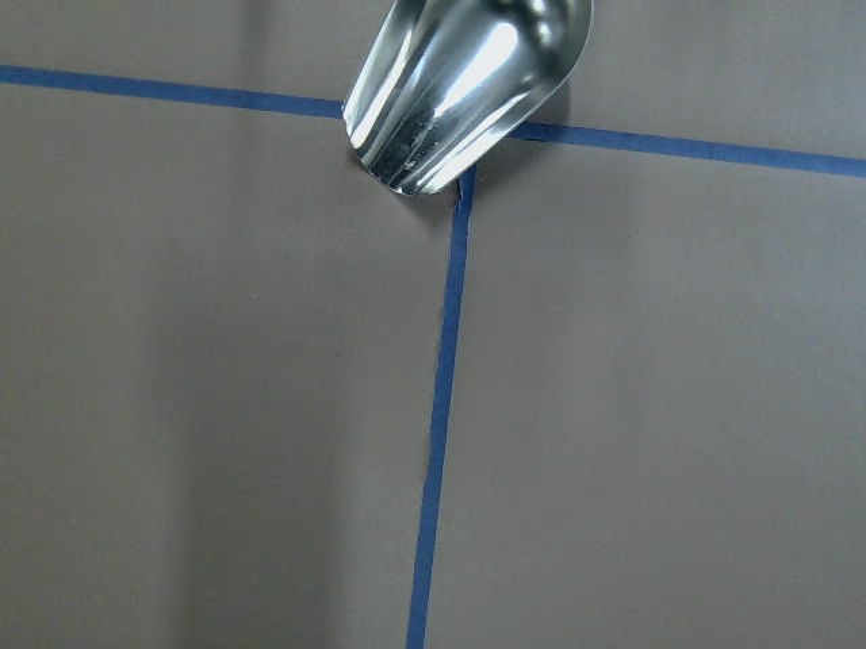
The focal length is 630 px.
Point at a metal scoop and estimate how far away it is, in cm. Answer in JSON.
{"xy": [455, 70], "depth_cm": 33.3}
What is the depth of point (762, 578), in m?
0.363
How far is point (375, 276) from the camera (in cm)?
35.8
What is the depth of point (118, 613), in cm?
36.0
